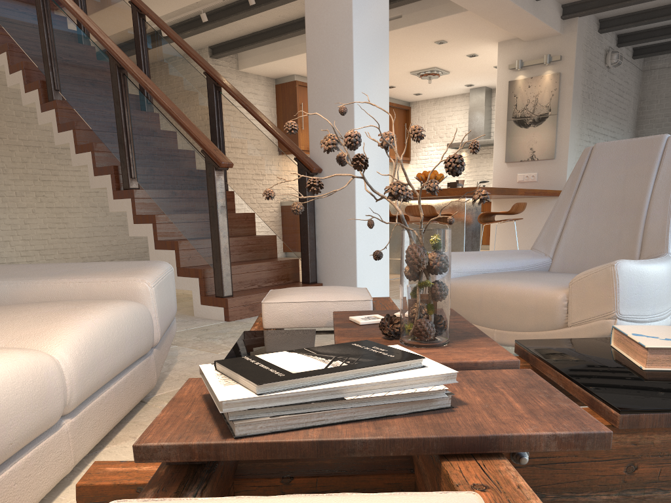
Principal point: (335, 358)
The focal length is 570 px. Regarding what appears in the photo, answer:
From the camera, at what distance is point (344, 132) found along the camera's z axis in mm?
4207

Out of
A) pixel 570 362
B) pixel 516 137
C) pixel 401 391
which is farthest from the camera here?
pixel 516 137

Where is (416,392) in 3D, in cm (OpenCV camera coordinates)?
(13, 6, 92)

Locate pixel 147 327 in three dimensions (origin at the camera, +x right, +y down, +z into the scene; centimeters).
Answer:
(-69, -11, 211)

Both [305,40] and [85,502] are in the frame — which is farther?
[305,40]

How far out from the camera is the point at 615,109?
8436 millimetres

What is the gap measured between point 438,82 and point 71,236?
6.45m

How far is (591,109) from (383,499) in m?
8.49

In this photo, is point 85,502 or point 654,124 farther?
point 654,124

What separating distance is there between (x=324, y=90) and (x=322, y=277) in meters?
1.39

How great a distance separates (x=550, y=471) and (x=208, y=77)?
480 centimetres

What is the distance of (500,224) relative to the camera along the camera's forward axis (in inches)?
311

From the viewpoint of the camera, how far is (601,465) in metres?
1.09

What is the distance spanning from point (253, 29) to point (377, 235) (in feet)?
14.9

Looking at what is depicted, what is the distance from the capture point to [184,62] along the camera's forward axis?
16.6 feet

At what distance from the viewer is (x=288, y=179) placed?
180 inches

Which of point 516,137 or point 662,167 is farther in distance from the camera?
point 516,137

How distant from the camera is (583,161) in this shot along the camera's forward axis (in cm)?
271

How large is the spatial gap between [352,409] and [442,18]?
690 centimetres

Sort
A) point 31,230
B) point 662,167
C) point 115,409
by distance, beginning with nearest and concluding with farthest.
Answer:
1. point 115,409
2. point 662,167
3. point 31,230

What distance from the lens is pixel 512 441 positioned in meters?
0.83

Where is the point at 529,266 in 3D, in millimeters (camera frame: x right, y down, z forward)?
(923, -433, 2715)

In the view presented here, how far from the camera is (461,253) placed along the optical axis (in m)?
2.69
